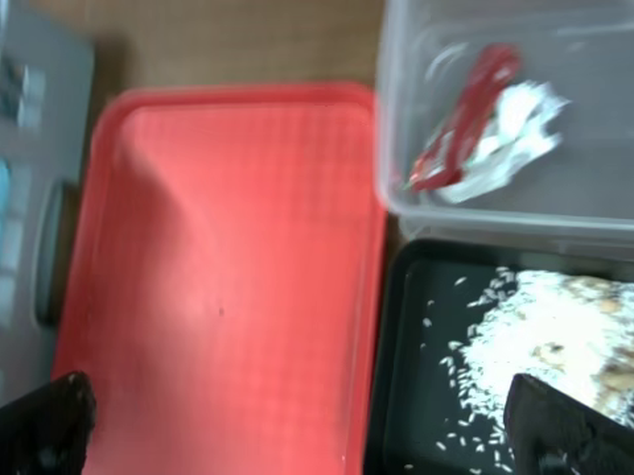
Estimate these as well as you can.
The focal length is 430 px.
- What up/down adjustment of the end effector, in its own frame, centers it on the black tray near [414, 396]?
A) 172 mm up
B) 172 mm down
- B
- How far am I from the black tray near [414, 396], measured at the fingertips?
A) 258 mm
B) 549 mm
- A
